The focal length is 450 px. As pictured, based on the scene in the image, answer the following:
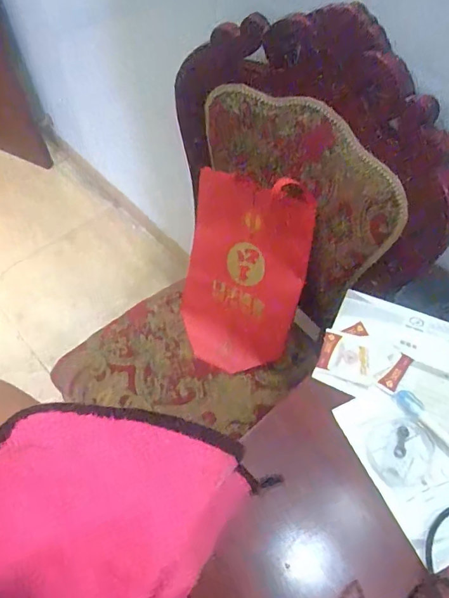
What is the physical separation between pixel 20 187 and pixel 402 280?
185.0 centimetres

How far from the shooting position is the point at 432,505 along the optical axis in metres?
0.547

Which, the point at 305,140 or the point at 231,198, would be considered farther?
the point at 231,198

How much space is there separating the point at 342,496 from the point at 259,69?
2.200 ft

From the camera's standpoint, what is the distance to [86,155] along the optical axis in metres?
2.011

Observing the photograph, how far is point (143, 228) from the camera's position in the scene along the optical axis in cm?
201.4

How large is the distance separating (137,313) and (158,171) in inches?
43.29

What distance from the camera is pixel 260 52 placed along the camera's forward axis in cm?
74.0

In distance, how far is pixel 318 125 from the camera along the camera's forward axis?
726 millimetres

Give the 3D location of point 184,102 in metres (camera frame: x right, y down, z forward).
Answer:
(-0.076, -0.376, 0.869)

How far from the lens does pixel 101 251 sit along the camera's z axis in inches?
79.26

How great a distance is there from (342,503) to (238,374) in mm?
418

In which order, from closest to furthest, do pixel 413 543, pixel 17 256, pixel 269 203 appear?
pixel 413 543 < pixel 269 203 < pixel 17 256

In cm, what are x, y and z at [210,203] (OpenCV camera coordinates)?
(-2.9, -19.7, 93.7)

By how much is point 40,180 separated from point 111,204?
0.351 m

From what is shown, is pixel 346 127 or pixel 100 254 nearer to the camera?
pixel 346 127

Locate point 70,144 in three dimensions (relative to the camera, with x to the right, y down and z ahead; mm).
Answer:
(-675, -677, 1991)

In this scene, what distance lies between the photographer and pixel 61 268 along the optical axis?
1999 millimetres

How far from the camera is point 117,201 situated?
80.79 inches

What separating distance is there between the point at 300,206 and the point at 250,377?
364 millimetres

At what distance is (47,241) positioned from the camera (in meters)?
1.991

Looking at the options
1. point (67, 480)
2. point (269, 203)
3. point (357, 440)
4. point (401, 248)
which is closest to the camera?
point (67, 480)

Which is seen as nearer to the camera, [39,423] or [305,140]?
[39,423]
